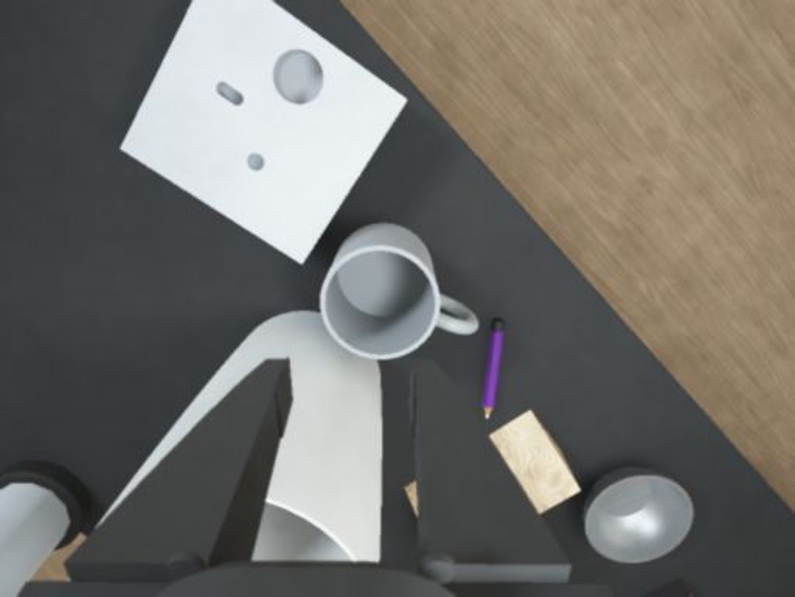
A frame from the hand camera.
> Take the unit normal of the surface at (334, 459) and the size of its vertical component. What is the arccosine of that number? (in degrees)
~89 deg
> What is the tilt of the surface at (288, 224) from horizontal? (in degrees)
~0 deg
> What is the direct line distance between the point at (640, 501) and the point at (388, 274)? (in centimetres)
~32.1 cm
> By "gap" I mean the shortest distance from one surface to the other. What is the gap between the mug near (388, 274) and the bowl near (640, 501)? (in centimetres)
~19.3 cm
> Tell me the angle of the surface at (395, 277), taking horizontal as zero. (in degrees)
~0 deg
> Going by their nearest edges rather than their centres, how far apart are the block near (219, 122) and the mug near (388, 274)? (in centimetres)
~1.8 cm
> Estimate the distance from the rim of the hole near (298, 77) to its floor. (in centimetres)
~2.2 cm
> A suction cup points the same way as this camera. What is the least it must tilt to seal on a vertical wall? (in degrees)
~72 deg
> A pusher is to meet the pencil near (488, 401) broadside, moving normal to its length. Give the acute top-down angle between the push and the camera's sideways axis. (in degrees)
~2 deg
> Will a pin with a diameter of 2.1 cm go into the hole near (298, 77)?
yes
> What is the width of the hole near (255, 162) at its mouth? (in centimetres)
~1.2 cm
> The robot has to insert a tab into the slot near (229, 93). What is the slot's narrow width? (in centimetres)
~0.9 cm
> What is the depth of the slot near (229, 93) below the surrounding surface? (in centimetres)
~1.5 cm
